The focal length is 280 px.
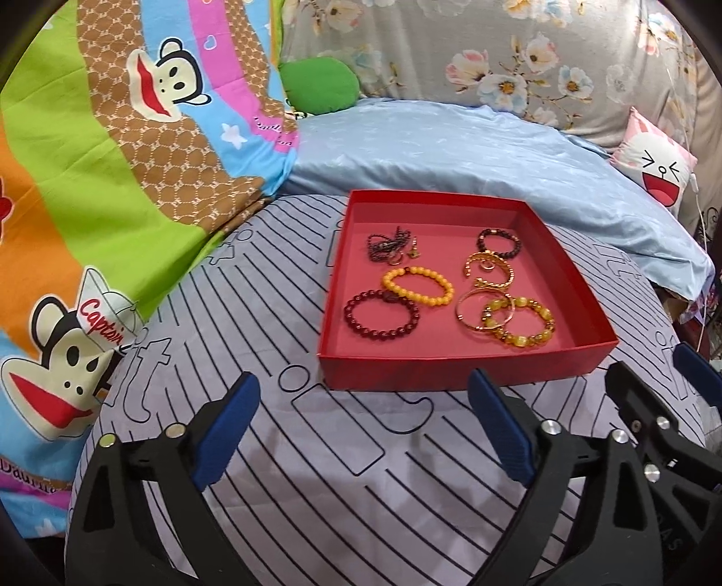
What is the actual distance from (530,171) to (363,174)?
35.0 cm

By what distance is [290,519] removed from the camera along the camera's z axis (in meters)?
0.132

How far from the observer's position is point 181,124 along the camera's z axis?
0.308 m

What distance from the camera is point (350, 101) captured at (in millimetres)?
908

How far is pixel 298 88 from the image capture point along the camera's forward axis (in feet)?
2.548

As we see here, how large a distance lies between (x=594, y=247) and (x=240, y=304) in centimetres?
51.2

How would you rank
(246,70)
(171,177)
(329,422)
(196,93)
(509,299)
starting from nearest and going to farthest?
(329,422) < (509,299) < (171,177) < (196,93) < (246,70)

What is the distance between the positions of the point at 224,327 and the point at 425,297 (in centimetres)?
19.5

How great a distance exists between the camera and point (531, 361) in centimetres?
16.3

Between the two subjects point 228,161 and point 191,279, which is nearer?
point 191,279

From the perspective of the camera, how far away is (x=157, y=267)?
268 millimetres

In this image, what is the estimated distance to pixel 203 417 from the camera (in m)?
0.072

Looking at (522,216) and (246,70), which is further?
(246,70)

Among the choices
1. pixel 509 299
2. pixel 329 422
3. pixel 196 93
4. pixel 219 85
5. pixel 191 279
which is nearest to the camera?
pixel 329 422

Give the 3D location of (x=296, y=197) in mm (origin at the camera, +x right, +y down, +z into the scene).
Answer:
(-108, -160, 436)

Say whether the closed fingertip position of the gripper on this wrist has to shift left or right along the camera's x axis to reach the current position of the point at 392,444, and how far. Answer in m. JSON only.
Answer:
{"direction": "right", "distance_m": 0.022}

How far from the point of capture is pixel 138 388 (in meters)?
0.189

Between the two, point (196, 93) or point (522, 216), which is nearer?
point (522, 216)

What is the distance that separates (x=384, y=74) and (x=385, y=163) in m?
0.820

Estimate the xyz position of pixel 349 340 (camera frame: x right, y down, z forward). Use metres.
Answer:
(-0.010, 0.040, 0.232)

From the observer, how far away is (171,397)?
0.189m

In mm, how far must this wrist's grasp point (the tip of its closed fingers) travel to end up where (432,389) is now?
89

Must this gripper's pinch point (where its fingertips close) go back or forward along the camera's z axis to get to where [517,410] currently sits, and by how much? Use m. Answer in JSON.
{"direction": "back", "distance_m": 0.059}

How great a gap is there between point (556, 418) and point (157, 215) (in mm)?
504

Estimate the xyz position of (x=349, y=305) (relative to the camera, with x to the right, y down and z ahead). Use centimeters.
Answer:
(-1.1, 1.2, 25.3)

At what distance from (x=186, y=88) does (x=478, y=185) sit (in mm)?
564

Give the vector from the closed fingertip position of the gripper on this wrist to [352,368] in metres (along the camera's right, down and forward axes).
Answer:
(-0.005, 0.013, 0.041)
